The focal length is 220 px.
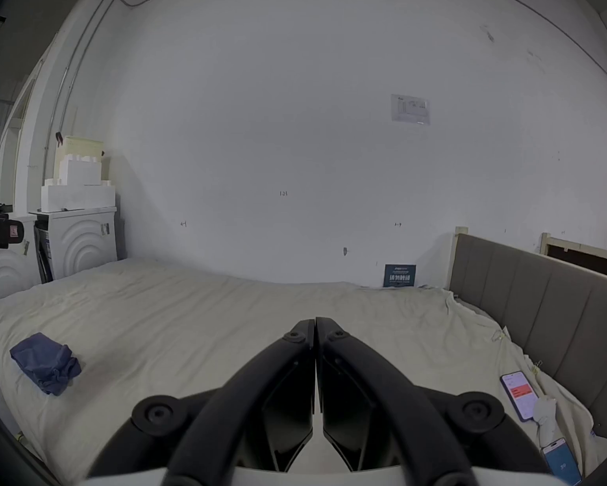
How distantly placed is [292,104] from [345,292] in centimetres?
101.0

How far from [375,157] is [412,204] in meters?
0.312

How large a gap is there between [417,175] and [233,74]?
1.231 meters

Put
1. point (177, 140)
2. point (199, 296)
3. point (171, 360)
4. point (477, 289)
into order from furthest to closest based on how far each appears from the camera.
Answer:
point (177, 140), point (199, 296), point (477, 289), point (171, 360)

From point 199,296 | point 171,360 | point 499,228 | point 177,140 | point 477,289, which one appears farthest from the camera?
point 177,140

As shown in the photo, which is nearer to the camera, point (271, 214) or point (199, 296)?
point (199, 296)

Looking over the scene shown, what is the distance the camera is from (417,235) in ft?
3.545

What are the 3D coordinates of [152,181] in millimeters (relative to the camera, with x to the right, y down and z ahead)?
(-1036, -389, 1265)

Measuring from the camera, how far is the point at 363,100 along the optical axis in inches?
39.05

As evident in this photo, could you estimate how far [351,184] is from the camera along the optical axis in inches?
42.81

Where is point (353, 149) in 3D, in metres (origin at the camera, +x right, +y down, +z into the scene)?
(0.253, -0.475, 1.053)

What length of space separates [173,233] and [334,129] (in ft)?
3.789

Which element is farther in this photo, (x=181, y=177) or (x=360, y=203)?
(x=181, y=177)

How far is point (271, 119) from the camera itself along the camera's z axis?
1.082 meters

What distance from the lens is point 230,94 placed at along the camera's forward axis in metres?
1.085

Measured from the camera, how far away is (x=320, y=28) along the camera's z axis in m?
0.923

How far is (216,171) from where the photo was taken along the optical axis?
1182mm

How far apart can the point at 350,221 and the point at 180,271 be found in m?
0.990

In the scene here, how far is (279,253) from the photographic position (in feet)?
3.945

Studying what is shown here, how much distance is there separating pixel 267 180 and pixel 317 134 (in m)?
0.357

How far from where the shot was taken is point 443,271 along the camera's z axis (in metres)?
1.088

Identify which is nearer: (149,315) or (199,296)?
(149,315)

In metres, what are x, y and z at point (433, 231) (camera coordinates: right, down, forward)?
(0.696, -0.050, 1.062)
